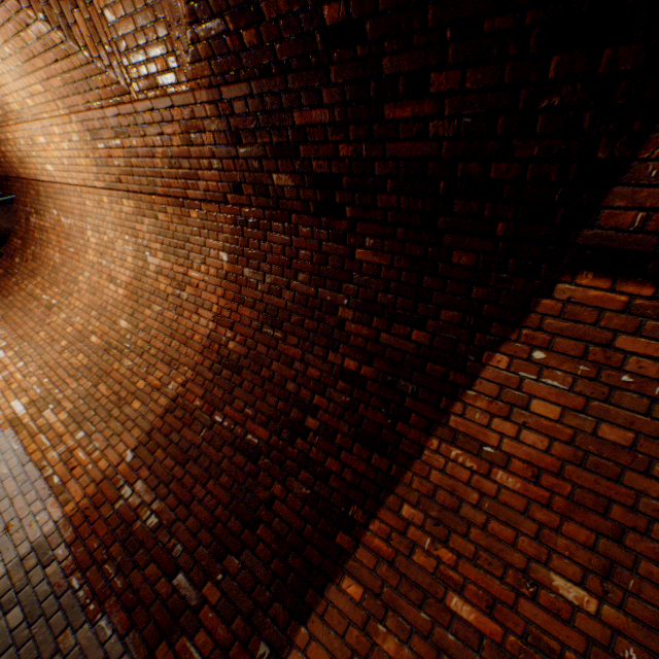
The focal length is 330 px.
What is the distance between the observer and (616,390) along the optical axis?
5.48ft

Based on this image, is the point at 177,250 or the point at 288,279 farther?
the point at 177,250

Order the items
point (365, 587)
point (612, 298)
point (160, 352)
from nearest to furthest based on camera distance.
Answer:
point (612, 298)
point (365, 587)
point (160, 352)

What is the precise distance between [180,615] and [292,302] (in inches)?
91.6

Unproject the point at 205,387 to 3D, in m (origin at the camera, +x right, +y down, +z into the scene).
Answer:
(-1.25, 0.58, 3.31)

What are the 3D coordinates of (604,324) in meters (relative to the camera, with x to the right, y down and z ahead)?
(1.38, -0.02, 1.65)

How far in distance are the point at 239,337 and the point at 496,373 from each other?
7.53ft

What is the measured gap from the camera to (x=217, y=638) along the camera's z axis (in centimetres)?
204

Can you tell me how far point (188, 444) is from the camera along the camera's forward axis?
120 inches

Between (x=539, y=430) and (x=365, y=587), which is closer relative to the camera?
(x=539, y=430)

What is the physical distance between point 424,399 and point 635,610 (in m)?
1.35

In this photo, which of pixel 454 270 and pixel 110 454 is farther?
pixel 110 454

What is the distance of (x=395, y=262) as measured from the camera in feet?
7.34

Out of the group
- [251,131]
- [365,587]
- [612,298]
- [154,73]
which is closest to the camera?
[612,298]

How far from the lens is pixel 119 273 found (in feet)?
15.4

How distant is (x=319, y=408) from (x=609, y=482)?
5.90ft

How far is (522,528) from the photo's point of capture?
184 centimetres

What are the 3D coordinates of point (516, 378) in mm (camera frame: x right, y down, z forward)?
(1092, 286, 1925)

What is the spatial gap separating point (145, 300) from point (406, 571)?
4.08 metres

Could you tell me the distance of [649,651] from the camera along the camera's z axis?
1.50 m

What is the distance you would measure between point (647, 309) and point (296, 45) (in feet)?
7.46

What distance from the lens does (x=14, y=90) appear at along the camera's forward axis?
4.29 meters

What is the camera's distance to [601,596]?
1.62m
